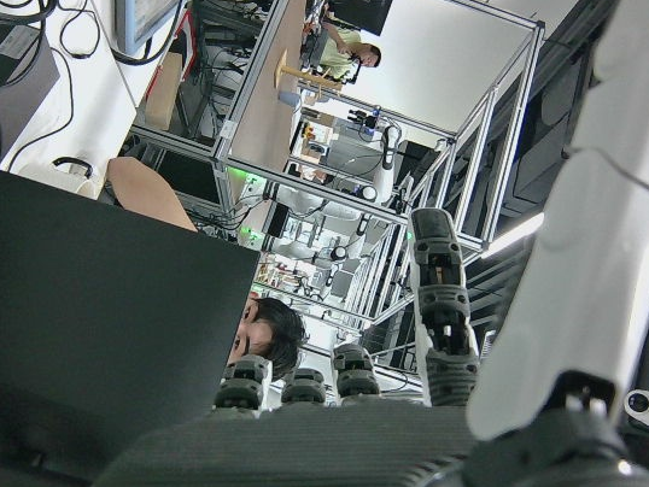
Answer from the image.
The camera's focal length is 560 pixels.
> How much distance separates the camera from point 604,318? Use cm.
7.7
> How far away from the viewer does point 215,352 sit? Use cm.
58.6
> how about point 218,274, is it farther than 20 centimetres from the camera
Yep
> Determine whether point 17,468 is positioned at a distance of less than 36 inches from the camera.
Yep
